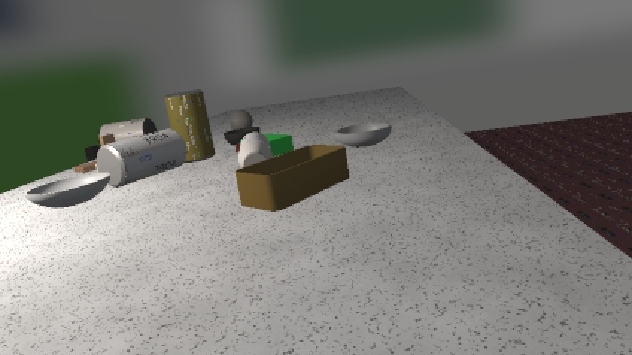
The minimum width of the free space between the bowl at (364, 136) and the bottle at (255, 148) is 102 mm.
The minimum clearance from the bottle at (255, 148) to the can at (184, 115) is 113 mm.
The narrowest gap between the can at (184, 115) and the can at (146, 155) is 16 mm.
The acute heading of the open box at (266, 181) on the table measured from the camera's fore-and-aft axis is 45 degrees.
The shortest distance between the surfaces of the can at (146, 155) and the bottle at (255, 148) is 104 mm.
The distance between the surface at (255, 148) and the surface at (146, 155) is 198 mm.
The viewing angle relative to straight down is 75 degrees.
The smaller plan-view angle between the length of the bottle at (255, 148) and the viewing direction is 6 degrees.
